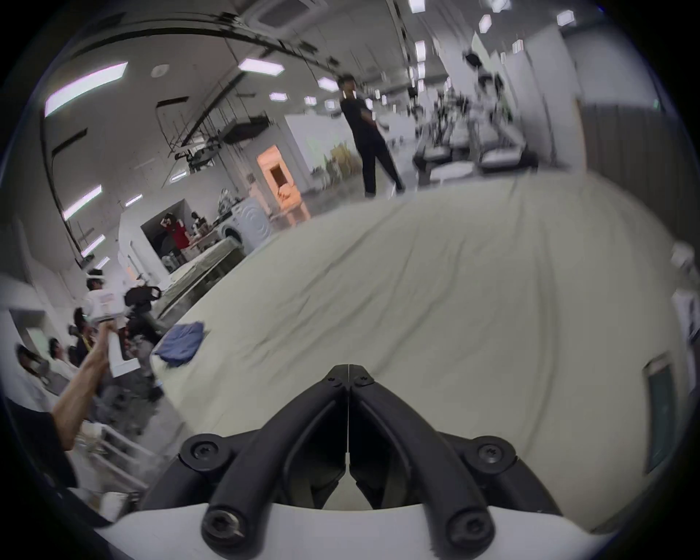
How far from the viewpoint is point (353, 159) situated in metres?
6.85

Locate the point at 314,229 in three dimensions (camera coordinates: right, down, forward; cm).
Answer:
(-18.4, -25.8, 102.1)

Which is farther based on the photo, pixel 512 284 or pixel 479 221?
pixel 479 221

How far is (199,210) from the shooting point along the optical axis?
572.4cm

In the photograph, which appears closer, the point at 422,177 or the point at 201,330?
the point at 201,330

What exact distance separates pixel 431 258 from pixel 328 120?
27.679ft

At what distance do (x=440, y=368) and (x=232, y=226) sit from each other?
301.6 cm

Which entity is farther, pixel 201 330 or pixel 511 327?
pixel 201 330

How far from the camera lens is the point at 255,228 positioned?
2.74 meters

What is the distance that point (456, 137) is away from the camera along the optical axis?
3.56 metres

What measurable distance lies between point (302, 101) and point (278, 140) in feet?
6.92

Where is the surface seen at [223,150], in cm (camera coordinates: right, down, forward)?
(-482.3, -493.0, 590.3)

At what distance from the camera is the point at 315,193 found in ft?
22.60

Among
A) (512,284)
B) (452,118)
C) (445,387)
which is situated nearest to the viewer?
(445,387)

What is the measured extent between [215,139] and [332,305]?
8.32 metres

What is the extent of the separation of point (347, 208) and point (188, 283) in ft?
5.16

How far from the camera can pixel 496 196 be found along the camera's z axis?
0.55 m

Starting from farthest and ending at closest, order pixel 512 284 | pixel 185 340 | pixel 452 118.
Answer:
pixel 452 118 → pixel 185 340 → pixel 512 284

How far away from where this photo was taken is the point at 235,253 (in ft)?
6.87

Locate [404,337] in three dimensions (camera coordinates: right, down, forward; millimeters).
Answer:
(82, 86, 296)

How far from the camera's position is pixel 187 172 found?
5.21m

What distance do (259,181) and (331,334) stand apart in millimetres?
8687

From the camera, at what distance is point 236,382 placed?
1.113 ft
